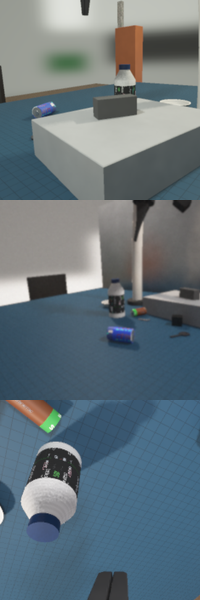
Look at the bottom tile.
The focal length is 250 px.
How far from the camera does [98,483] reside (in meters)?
0.390

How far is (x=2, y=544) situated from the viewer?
0.484 meters

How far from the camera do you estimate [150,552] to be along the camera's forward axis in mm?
500

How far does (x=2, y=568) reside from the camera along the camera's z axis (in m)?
0.531

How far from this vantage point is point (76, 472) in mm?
326

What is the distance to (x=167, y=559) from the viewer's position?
515mm

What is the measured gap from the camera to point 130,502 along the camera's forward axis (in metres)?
0.413

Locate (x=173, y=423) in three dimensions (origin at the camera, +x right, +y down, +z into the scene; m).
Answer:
(0.096, -0.100, 0.323)

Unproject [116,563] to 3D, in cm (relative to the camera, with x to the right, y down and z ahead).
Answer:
(3.5, 13.3, 52.4)

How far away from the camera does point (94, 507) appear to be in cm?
42.3

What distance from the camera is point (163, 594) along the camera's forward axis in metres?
0.613
